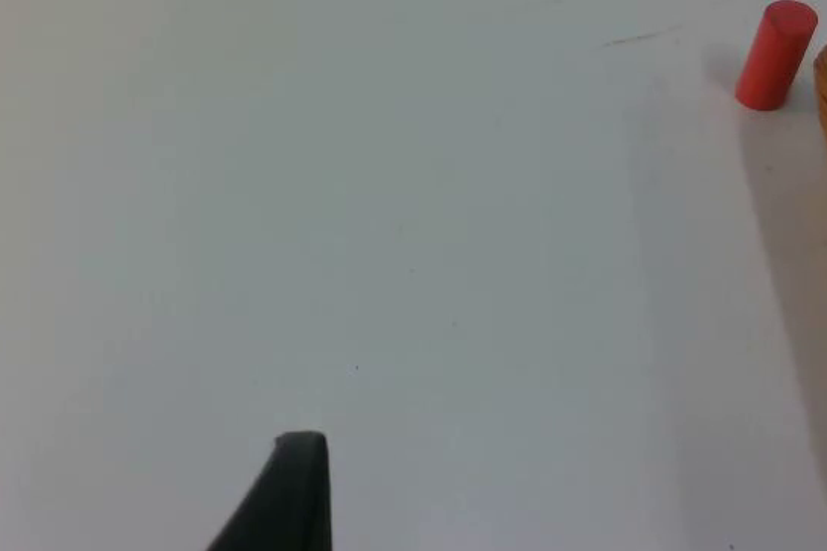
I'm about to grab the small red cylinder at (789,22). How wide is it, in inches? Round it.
1in

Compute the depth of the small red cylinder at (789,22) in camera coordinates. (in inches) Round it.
21in

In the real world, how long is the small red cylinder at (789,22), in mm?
65mm

